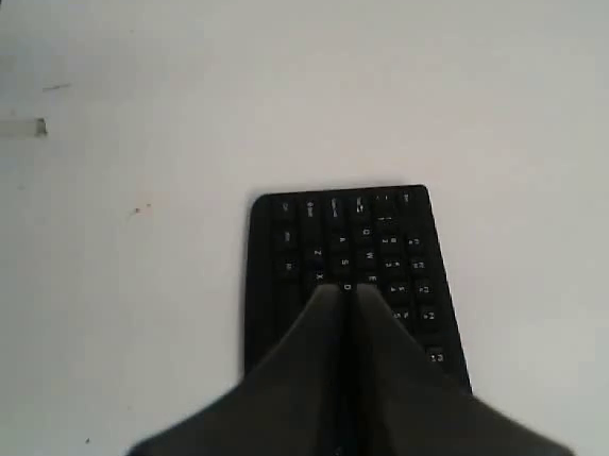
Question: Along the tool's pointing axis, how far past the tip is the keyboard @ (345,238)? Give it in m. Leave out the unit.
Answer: 0.253

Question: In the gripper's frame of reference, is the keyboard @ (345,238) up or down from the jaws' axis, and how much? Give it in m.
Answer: down: 0.086

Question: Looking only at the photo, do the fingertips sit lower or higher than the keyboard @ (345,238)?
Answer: lower

